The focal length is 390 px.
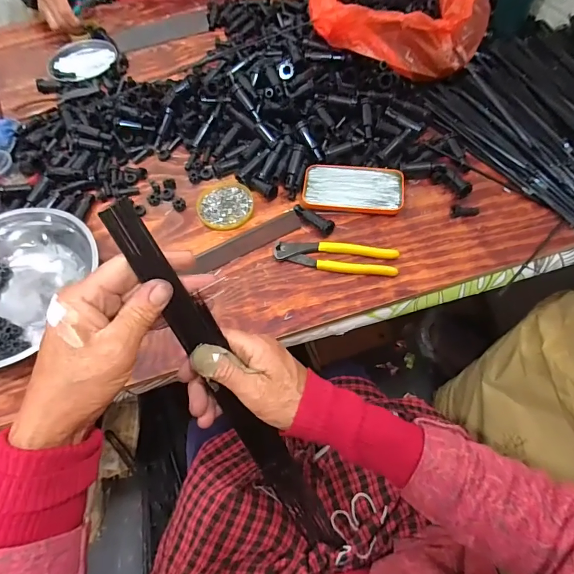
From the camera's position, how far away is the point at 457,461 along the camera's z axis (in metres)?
0.302

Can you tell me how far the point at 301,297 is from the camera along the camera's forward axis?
1.683 feet

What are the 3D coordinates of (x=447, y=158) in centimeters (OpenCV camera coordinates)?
(24.8, -20.0, 59.9)

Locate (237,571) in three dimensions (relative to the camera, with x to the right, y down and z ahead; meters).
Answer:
(-0.060, 0.349, 0.473)

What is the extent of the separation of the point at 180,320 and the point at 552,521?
12.16 inches

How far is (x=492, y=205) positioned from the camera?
1.853ft

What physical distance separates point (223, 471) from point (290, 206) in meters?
0.406

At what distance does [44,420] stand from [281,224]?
394mm

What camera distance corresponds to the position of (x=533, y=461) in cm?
75.2

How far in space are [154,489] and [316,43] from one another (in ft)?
3.645

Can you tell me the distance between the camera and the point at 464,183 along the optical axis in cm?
55.7

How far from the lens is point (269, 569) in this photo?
1.555 feet

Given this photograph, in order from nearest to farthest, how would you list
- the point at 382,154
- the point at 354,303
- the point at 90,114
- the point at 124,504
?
the point at 354,303, the point at 382,154, the point at 90,114, the point at 124,504

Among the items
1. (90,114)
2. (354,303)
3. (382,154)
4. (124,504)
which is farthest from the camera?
(124,504)

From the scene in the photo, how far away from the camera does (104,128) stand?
2.119 feet

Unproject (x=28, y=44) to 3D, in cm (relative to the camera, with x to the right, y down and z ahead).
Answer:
(-57.3, -53.8, 85.6)

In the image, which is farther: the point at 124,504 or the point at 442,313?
the point at 442,313

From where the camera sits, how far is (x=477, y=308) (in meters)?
1.170

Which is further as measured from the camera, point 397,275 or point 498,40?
point 498,40

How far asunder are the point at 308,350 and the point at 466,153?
0.742 meters

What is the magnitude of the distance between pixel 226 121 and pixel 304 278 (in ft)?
1.008

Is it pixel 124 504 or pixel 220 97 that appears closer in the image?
pixel 220 97

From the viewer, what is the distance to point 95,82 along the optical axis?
0.730 metres
